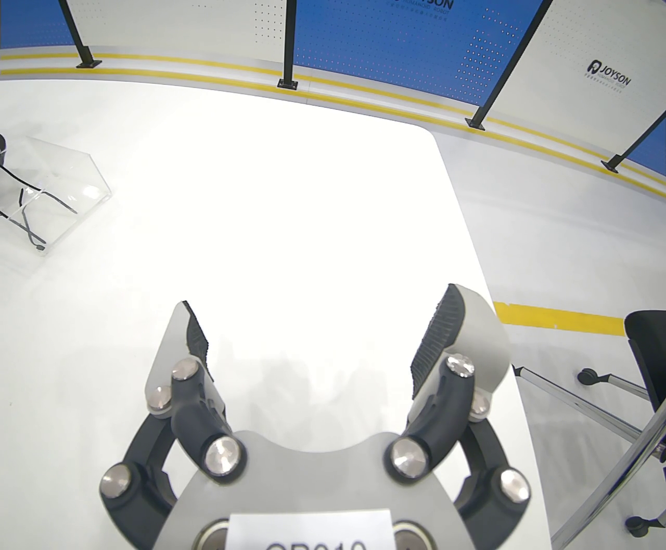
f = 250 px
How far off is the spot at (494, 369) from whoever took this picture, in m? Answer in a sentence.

The spot at (494, 369) sits about 0.08 m away.

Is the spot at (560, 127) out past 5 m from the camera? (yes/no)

no

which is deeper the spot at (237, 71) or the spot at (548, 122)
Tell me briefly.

The spot at (548, 122), by depth.

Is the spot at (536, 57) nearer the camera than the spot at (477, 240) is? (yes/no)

no

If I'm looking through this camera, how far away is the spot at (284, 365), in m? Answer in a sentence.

It's roughly 0.18 m from the lens.

